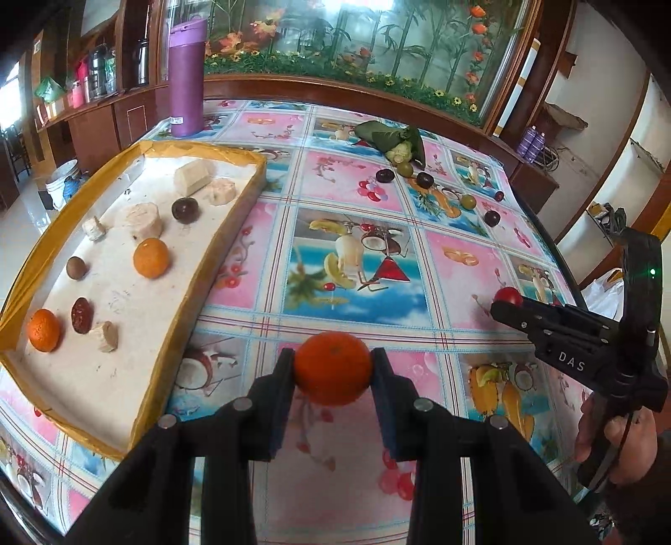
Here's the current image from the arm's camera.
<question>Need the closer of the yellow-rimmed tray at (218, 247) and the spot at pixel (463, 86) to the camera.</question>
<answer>yellow-rimmed tray at (218, 247)</answer>
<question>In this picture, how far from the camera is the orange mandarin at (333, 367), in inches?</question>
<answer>3.9</answer>
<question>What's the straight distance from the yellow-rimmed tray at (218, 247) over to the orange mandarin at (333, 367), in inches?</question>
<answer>4.9</answer>
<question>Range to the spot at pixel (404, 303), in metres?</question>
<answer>0.213</answer>
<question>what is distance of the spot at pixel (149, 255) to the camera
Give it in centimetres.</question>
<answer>15.9</answer>
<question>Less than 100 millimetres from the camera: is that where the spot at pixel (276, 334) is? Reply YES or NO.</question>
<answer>NO</answer>
